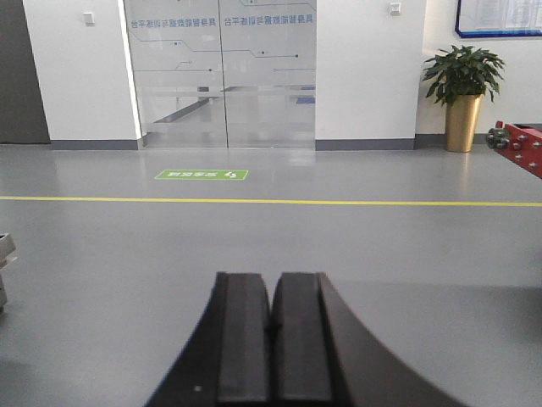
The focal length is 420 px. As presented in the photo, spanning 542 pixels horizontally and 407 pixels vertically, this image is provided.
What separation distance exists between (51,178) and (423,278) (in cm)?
296.4

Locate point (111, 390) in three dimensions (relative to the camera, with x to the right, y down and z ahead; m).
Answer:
(-0.491, 0.606, 1.287)

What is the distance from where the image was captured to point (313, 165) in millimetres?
3561

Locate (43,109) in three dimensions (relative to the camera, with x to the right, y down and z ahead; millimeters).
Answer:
(-2337, -839, 4298)

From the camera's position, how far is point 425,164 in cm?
348.9

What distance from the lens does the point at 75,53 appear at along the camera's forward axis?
4019mm

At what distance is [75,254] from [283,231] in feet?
3.550

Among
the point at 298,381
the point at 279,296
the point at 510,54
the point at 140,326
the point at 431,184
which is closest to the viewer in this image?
the point at 298,381

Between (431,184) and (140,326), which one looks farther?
(431,184)

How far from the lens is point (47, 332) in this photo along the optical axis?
1.561 m

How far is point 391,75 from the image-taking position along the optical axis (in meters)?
3.777

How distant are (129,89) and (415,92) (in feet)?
8.844

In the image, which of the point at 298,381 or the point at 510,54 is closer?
the point at 298,381

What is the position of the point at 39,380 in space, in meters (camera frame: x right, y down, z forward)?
(-0.739, 0.597, 1.334)

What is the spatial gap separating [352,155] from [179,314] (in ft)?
8.435

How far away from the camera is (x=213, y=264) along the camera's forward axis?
2002 mm

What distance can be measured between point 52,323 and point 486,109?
12.790 ft

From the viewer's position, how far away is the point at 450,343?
1444 millimetres

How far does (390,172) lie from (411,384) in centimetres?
336.6

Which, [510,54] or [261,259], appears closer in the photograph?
[261,259]

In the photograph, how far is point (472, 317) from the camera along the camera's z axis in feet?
5.161

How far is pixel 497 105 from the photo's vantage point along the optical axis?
154.78 inches

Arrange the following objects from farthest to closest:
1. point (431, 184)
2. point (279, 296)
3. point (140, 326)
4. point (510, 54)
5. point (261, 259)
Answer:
point (510, 54), point (431, 184), point (261, 259), point (140, 326), point (279, 296)
